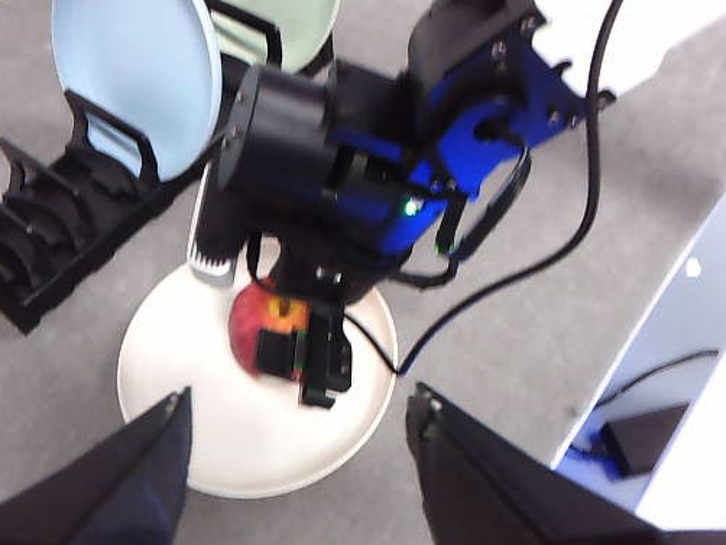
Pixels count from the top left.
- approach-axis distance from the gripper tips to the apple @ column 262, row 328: 279 millimetres
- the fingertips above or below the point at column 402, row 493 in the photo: above
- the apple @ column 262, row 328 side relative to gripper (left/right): left
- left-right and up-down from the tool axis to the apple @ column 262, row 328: left by 26 millimetres, down by 114 millimetres
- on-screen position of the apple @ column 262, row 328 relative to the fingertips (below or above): above
